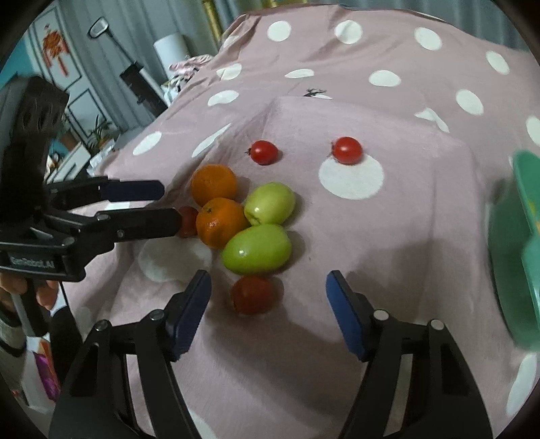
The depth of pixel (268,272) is 145 mm.
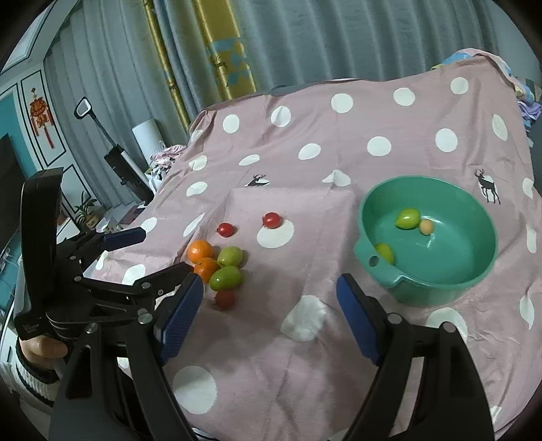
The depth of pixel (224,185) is 565 mm.
